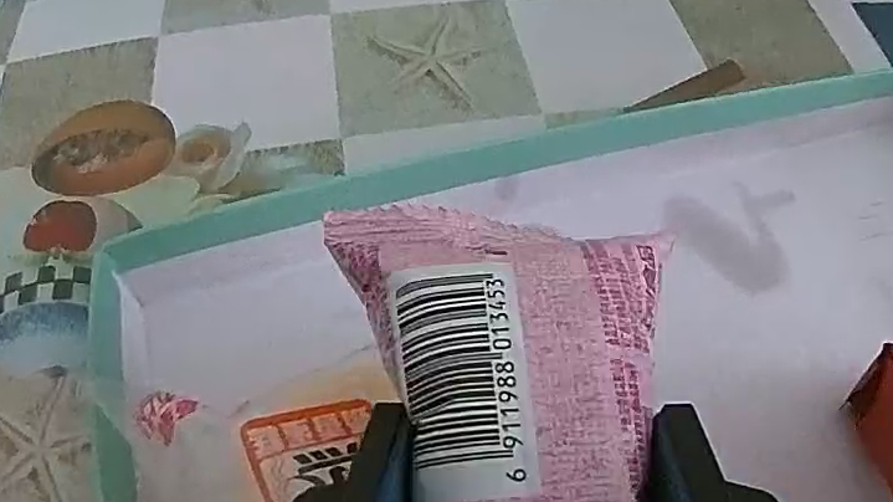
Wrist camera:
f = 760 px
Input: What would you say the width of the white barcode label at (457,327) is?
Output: 2 cm
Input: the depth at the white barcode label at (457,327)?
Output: 11 cm
